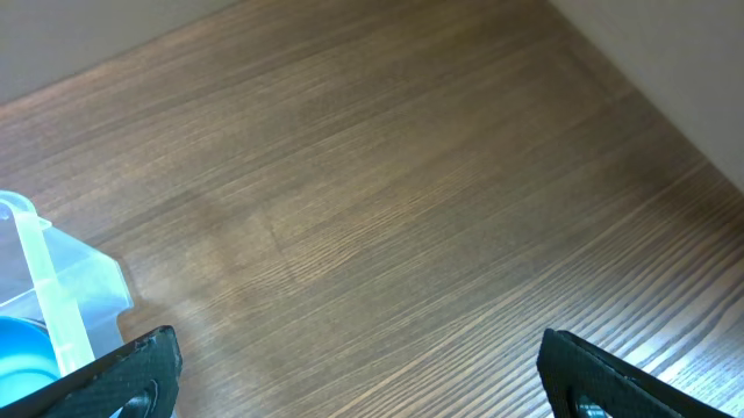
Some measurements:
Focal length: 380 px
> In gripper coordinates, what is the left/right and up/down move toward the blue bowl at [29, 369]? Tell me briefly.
You'd move 29.2 cm to the left and 18.9 cm down.
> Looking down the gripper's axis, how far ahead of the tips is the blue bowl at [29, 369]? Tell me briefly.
16.1 cm ahead.
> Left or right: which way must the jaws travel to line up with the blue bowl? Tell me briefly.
Left for the blue bowl.
